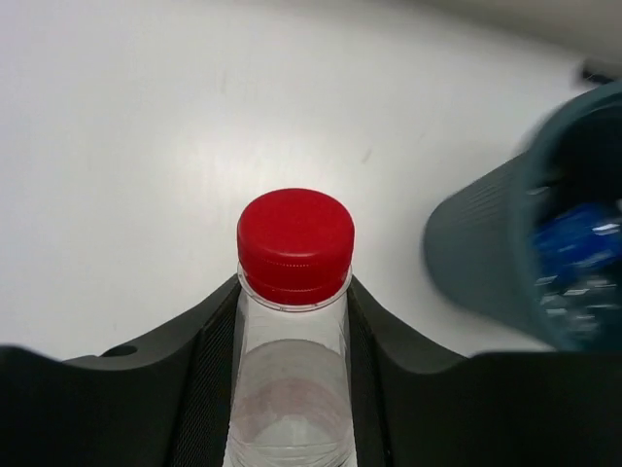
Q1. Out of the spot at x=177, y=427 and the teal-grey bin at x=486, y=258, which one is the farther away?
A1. The teal-grey bin at x=486, y=258 is further.

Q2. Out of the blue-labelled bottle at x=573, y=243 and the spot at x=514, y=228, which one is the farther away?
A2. The blue-labelled bottle at x=573, y=243 is further.

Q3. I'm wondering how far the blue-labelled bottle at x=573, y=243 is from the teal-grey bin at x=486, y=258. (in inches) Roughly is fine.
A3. Somewhere around 5 inches.

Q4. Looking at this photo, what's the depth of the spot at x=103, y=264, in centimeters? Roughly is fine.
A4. The spot at x=103, y=264 sits about 46 centimeters away.

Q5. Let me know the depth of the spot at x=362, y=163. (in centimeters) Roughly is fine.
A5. Depth: 50 centimeters.

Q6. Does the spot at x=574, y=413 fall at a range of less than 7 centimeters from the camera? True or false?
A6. true

